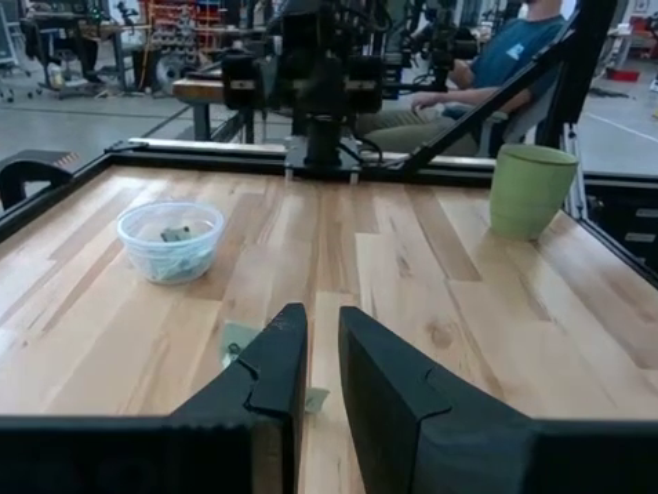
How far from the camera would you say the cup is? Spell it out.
fifty-two centimetres
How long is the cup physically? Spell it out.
twelve centimetres
